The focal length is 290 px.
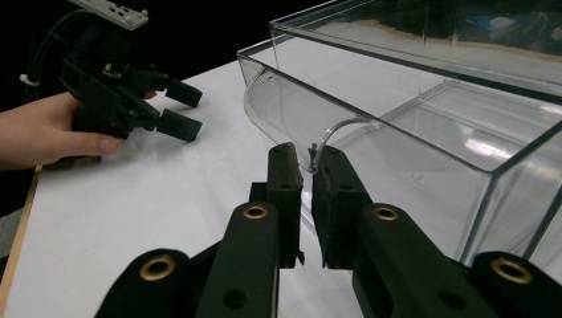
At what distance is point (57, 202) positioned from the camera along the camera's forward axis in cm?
26.8

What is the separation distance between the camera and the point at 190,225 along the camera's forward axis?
214 millimetres

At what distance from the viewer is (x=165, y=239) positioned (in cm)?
20.8

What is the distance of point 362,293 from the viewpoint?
72 millimetres

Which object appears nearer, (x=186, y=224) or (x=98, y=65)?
(x=186, y=224)

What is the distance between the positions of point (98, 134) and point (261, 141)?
6.44 inches

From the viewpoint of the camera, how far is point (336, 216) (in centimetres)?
7.8

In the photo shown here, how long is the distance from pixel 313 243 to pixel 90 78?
23.3 centimetres

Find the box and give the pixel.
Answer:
[424,100]

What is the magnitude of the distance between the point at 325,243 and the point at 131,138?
319 millimetres

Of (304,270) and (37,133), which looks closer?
(304,270)

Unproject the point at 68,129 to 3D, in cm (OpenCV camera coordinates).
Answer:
(-21.8, -3.0, 29.3)

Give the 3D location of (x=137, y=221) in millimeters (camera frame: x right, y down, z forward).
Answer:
(-113, 50, 227)

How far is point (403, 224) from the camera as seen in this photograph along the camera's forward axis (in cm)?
6.6

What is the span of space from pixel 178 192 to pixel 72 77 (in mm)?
145

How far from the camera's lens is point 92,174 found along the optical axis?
0.966 ft

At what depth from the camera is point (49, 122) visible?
28.0 centimetres

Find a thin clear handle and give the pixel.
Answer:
[345,123]

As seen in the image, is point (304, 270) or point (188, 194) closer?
point (304, 270)
